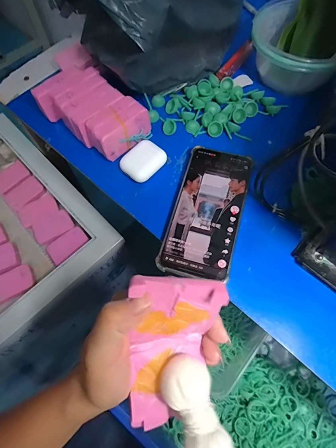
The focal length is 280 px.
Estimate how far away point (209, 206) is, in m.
0.312
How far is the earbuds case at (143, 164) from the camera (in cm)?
34.4
